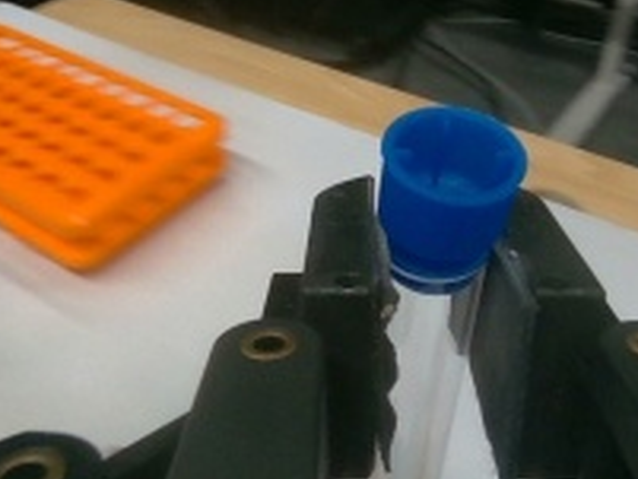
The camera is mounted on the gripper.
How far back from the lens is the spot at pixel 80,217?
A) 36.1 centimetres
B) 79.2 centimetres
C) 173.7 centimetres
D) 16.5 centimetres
A
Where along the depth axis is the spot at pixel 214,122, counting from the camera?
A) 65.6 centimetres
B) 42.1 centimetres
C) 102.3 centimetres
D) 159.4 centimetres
B
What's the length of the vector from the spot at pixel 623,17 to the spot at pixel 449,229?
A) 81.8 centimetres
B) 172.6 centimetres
B
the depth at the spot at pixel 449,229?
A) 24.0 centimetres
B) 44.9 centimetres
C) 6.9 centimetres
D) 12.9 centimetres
C
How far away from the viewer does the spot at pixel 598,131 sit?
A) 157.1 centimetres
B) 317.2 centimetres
A
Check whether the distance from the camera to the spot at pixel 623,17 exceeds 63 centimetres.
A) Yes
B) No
A
